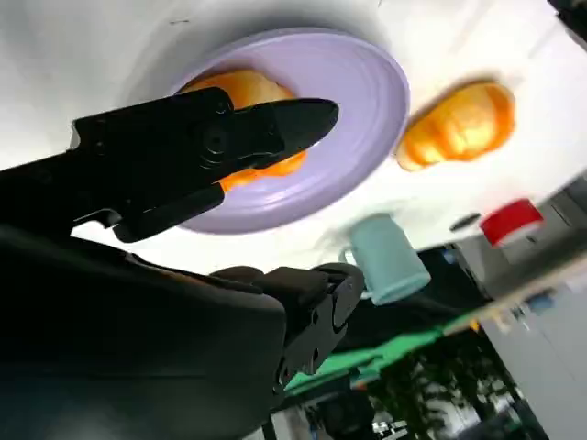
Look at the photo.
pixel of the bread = (249, 88)
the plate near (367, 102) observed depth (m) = 0.263
